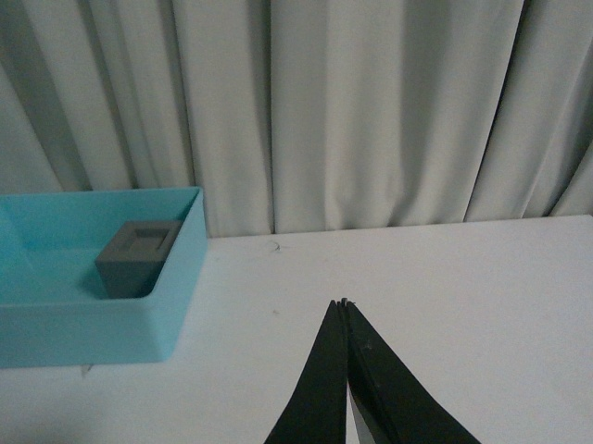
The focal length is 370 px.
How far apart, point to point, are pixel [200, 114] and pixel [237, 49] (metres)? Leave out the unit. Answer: 0.093
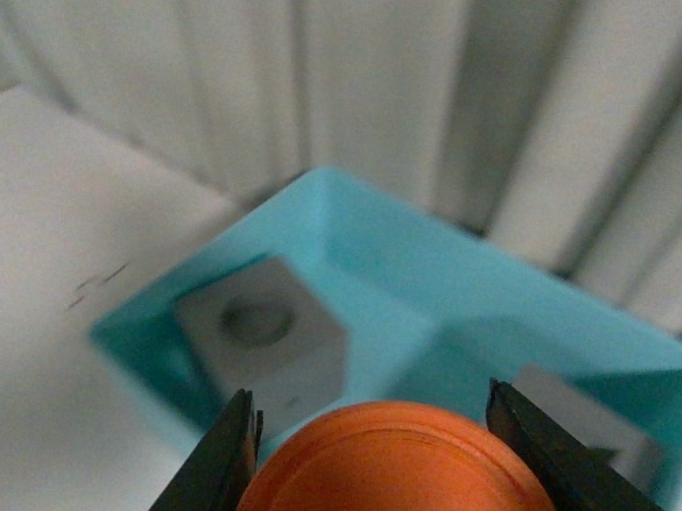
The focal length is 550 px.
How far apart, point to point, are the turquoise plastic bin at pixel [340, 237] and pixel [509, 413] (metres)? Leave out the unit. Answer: 0.387
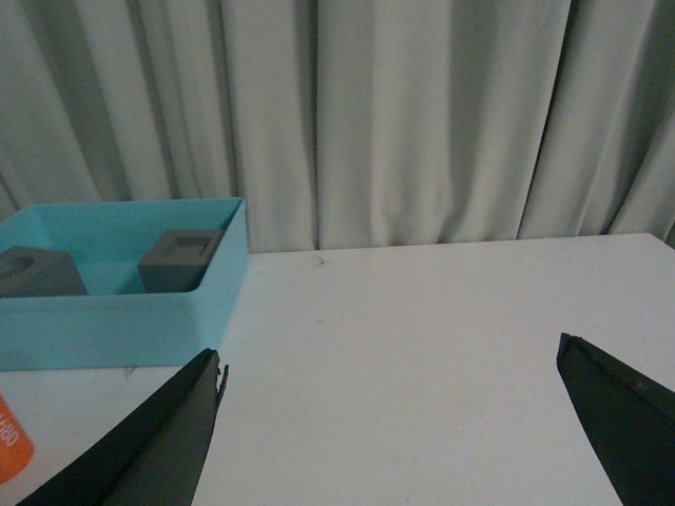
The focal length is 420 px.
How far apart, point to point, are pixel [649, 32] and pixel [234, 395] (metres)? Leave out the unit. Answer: 0.647
